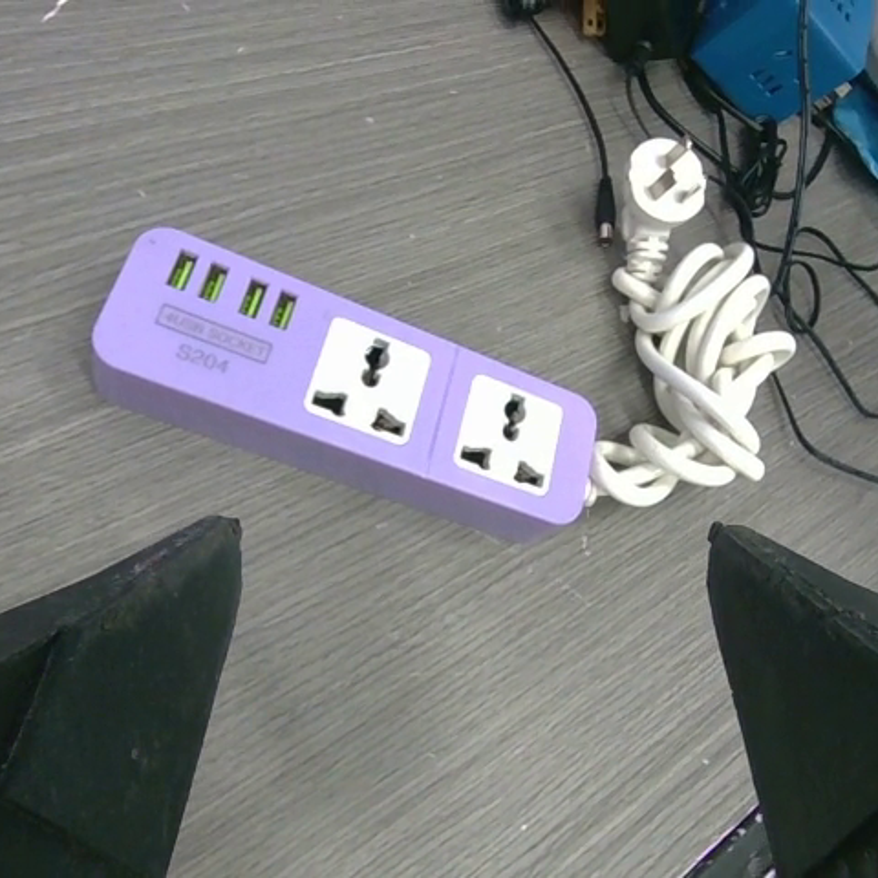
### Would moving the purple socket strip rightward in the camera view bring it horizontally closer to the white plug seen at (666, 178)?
yes

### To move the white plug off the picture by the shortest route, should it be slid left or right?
right

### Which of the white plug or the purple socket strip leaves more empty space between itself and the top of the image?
the purple socket strip

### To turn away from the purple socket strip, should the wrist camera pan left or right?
right

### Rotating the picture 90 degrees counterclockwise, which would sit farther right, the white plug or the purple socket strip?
the purple socket strip

